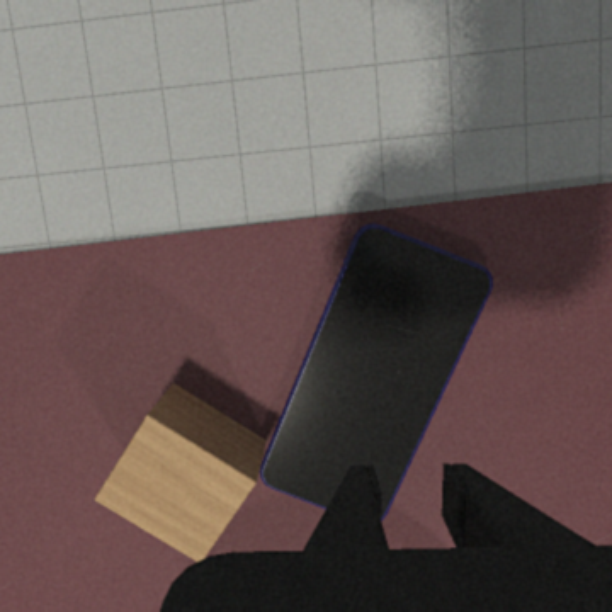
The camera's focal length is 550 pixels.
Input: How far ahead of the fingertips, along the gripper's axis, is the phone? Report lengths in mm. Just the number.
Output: 109
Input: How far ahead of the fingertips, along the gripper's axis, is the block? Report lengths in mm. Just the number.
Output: 77
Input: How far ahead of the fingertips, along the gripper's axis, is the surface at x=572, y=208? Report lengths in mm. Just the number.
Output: 114
